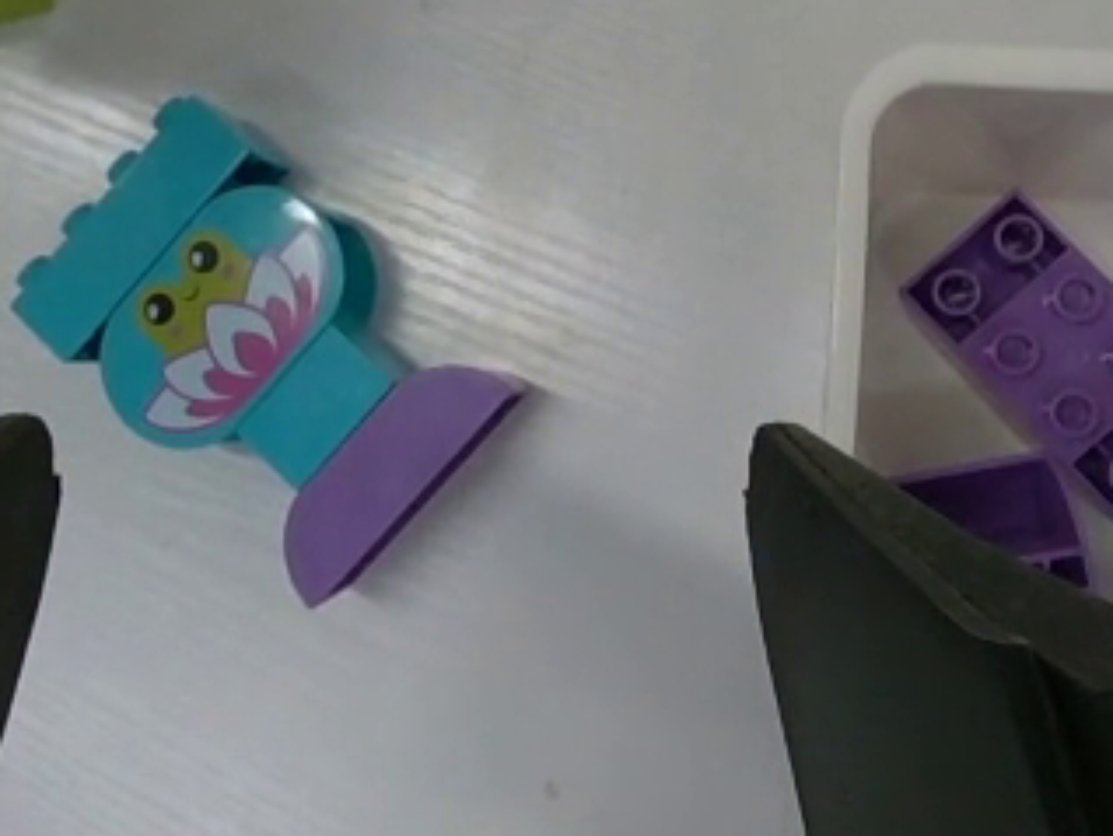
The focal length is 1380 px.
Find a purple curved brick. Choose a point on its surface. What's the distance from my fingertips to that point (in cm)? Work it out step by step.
Where the fingertips would meet: pixel (393, 453), depth ≈ 14.9 cm
Purple curved brick: pixel (400, 463), depth ≈ 28.6 cm
Forward = object depth - fingertip depth = 28.6 - 14.9 = 13.7 cm
Right of the fingertips ≈ -0.4 cm
Down from the fingertips ≈ 2.0 cm
Distance = sqrt(forward^2 + right^2 + down^2) = sqrt(13.7^2 + (-0.4)^2 + 2.0^2) = 13.9 cm
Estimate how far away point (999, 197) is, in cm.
28.4
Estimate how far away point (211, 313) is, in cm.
29.6
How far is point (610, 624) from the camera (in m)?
0.307
